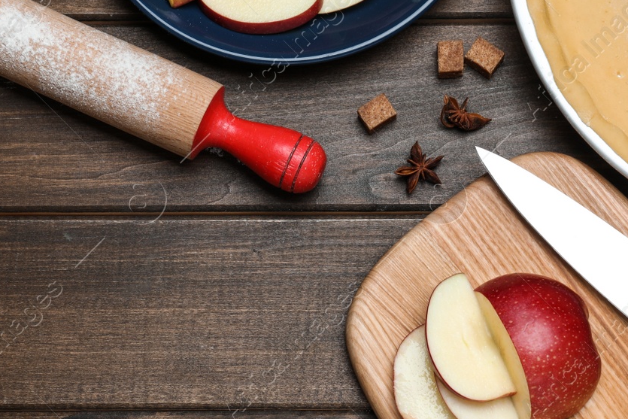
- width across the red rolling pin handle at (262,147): 2.5 cm
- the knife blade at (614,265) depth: 49.4 cm
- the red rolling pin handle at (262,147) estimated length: 6.4 cm
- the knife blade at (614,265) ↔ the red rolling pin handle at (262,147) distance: 18.2 cm
